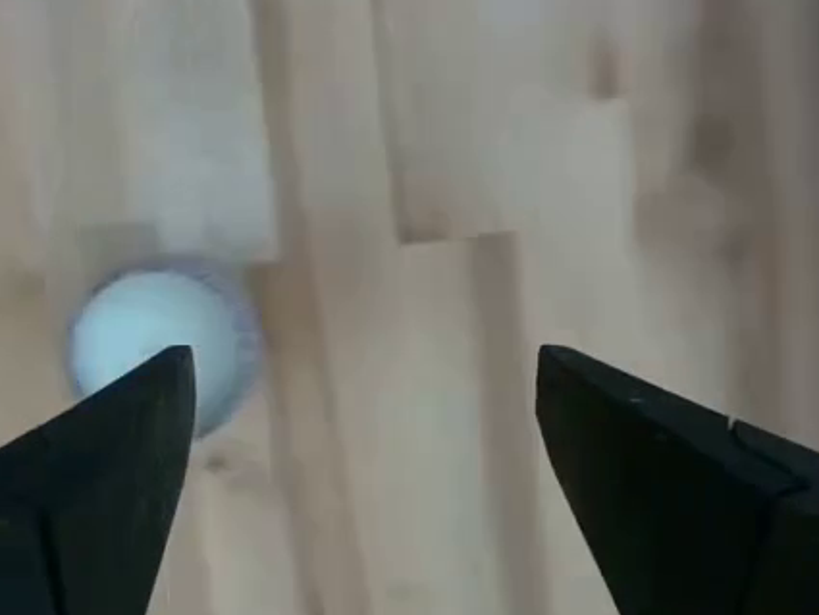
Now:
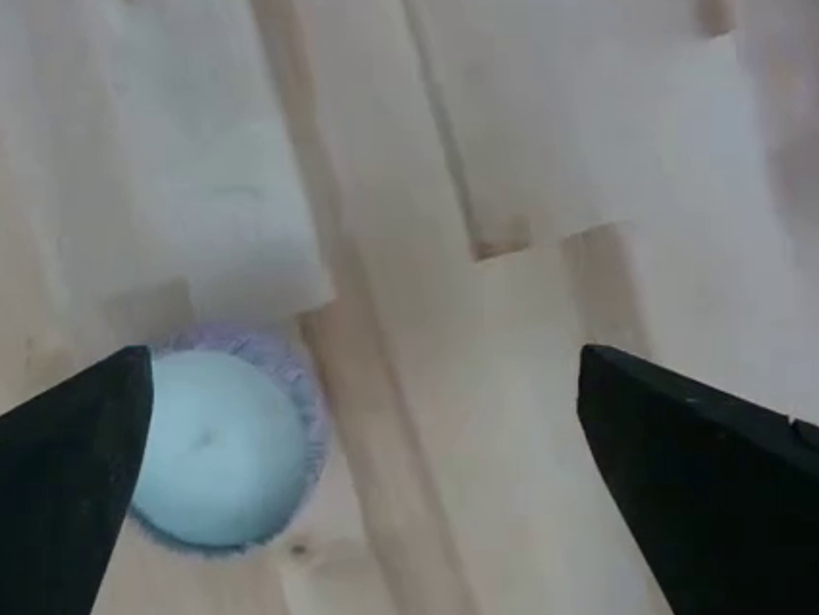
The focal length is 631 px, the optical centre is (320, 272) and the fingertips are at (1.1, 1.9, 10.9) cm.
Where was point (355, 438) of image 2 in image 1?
[277, 372]
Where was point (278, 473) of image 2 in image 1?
[212, 387]
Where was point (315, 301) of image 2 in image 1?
[264, 256]
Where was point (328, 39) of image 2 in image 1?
[309, 45]
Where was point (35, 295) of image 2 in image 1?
[21, 218]
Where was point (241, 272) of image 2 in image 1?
[207, 223]
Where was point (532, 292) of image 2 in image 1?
[439, 276]
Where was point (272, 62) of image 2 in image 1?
[260, 55]
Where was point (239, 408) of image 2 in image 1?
[189, 325]
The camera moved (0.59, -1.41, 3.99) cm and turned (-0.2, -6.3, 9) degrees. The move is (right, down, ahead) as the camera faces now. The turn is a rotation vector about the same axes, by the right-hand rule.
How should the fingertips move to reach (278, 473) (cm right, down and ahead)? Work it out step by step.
In image 1: (212, 387)
Lens distortion: small
With the camera's turn undone = (212, 387) rotated by (0.2, 6.3, -9) degrees = (301, 393)
Disparity in y = 393 - 473 = -80 px
Pixels from centre = 393 - 272 = 121 px
Depth = (focal length * move down - pixels from centre * move ahead) / disparity = (631 * (-1.41) - 121 * 3.99) / (-80) = (-889.71 - 482.79) / (-80) = -1372.5 / (-80) = 17.2 cm
Right of the camera = (x - centre x) * depth / focal length = (278 - 320) * 17.2 / 631 = -1.1 cm
Down from the camera = (y - centre y) * depth / focal length = (473 - 272) * 17.2 / 631 = 5.5 cm
Offset = (right, down, depth) - fingertips = (-1.1, 5.5, 17.2) - (1.1, 1.9, 10.9) = (-2.2, 3.6, 6.3) cm
Would closing now pinch that exact spot? no
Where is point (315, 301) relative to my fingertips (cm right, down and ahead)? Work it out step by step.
In image 1: (264, 256)
Lens distortion: small
With the camera's turn undone = (264, 256) rotated by (0.2, 6.3, -9) degrees = (331, 257)
Disparity in y = 257 - 301 = -44 px
Pixels from centre = 257 - 272 = -15 px
Depth = (focal length * move down - pixels from centre * move ahead) / disparity = (631 * (-1.41) - (-15) * 3.99) / (-44) = (-889.71 - (-59.85)) / (-44) = -829.86 / (-44) = 18.9 cm
Right of the camera = (x - centre x) * depth / focal length = (315 - 320) * 18.9 / 631 = -0.1 cm
Down from the camera = (y - centre y) * depth / focal length = (301 - 272) * 18.9 / 631 = 0.9 cm
Offset = (right, down, depth) - fingertips = (-0.1, 0.9, 18.9) - (1.1, 1.9, 10.9) = (-1.2, -1.0, 8.0) cm
Would closing now pinch that exact spot? no
